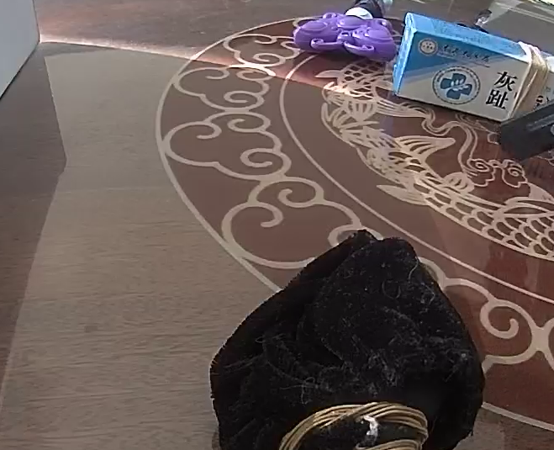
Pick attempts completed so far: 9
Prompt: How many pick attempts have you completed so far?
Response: 9 pick attempts

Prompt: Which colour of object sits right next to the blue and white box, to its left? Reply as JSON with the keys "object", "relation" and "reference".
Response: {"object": "purple object", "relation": "next to", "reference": "blue and white box"}

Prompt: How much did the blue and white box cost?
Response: Can't tell from the photo.

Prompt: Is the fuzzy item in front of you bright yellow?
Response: No, it's black.

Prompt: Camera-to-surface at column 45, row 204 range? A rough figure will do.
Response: 18 centimeters.

